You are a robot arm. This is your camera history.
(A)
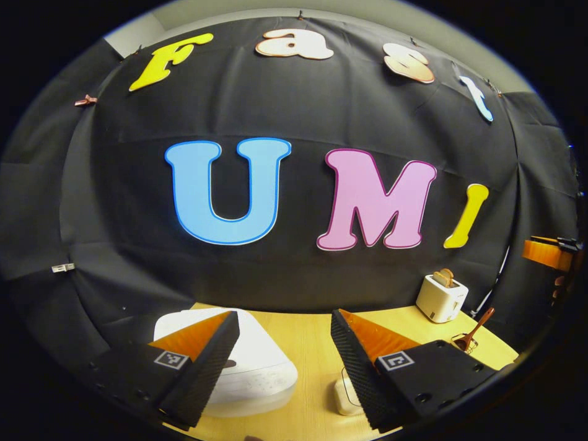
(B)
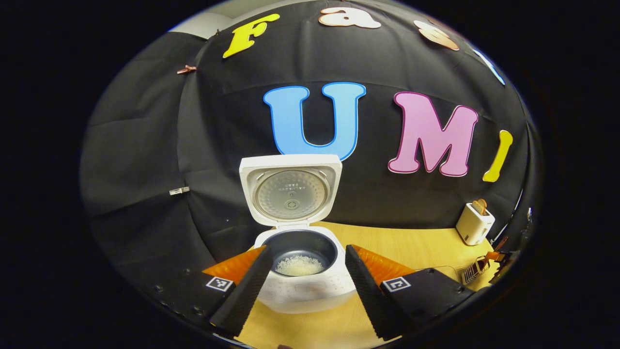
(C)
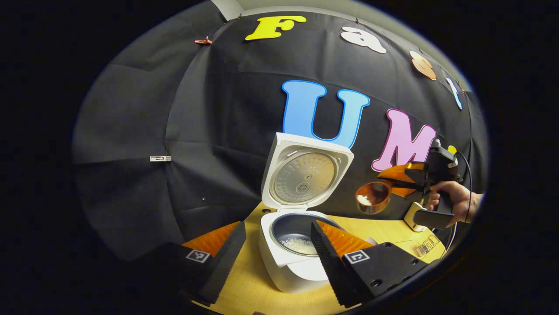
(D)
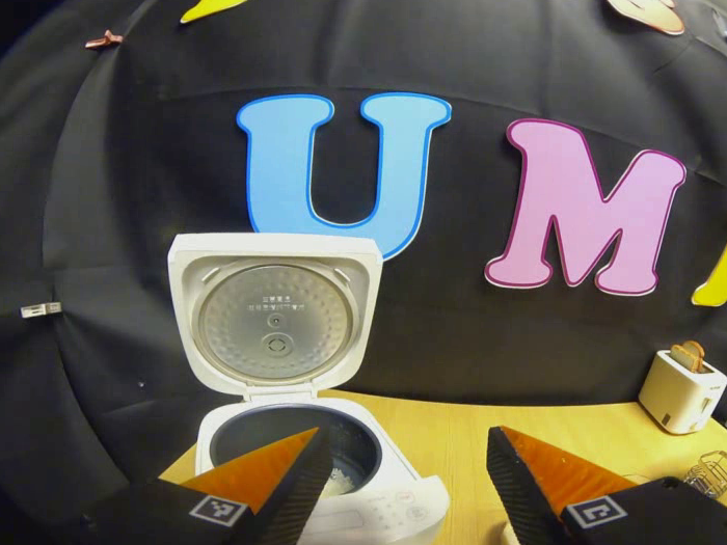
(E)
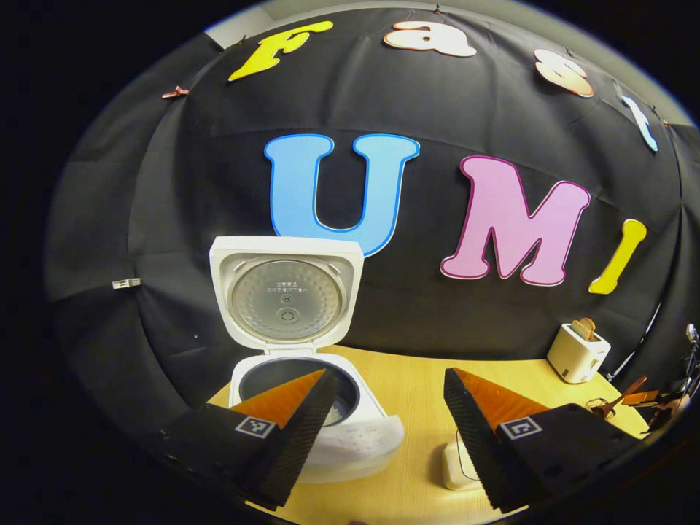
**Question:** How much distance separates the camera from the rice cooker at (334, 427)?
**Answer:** 24.4 cm.

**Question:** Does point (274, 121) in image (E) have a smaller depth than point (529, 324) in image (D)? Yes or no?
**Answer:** Yes.

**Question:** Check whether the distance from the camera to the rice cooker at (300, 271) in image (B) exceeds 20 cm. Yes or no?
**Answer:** Yes.

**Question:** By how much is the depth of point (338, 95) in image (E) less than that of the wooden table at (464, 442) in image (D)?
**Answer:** 16.4 cm.

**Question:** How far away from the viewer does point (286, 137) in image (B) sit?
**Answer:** 51.2 cm.

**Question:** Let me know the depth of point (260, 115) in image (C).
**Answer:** 51.6 cm.

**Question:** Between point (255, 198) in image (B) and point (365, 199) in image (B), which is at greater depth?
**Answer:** Point (365, 199) in image (B).

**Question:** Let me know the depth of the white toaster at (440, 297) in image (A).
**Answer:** 52.3 cm.

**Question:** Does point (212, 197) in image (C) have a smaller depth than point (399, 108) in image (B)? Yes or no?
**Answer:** No.

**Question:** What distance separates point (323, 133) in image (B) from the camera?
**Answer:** 47.6 cm.

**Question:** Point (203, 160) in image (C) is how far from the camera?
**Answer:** 58.6 cm.

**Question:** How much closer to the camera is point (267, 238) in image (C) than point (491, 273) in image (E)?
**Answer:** 18.2 cm.

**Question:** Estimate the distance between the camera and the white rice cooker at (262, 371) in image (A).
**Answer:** 25.3 cm.

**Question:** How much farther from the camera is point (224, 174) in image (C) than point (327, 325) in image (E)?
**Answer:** 21.3 cm.

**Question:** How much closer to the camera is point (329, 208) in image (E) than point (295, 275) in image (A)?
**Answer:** 10.4 cm.

